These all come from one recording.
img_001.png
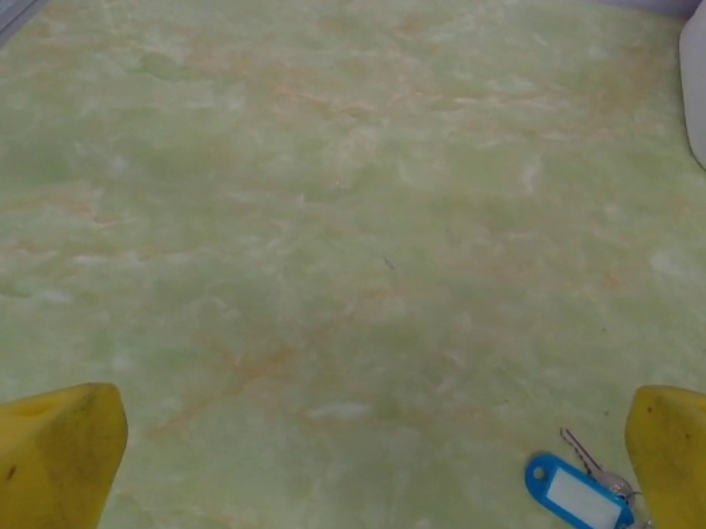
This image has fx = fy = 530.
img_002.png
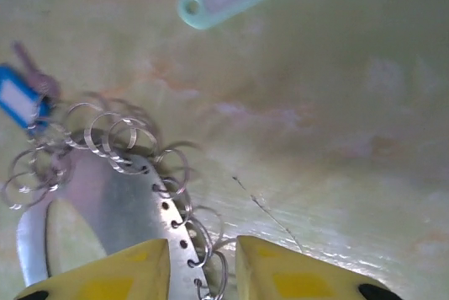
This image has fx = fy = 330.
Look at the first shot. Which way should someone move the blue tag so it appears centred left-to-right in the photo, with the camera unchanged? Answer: Left.
